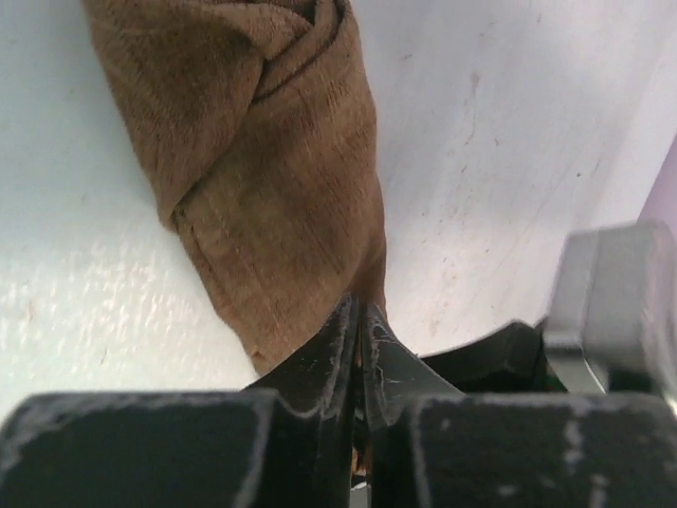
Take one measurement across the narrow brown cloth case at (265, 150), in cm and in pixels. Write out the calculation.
Real size ≈ 7.2 cm
Edges: (154, 194), (373, 109)
Size in pixels = sqrt((373 - 154)^2 + (194 - 109)^2) = 235 px
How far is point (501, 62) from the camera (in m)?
0.27
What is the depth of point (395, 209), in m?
0.25
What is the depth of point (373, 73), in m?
0.20
